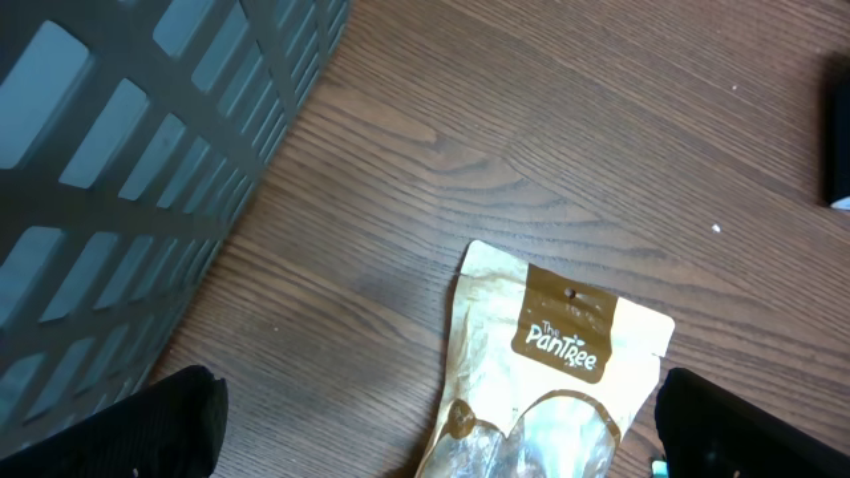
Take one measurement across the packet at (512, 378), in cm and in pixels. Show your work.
Real span ≈ 13.3 cm
Opposite edges: (447, 358), (634, 415)
Apparent span = √((634 - 447)² + (415 - 358)²) = 195 px
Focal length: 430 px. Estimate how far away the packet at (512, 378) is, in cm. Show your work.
Depth = focal length · real span / apparent span = 430 · 13.3 / 195 = 29.3 cm
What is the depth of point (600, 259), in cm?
30.7
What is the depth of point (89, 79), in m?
0.090
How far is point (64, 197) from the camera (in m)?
0.103
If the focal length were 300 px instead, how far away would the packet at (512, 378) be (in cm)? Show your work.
Depth = focal length · real span / apparent span = 300 · 13.3 / 195 = 20.5 cm
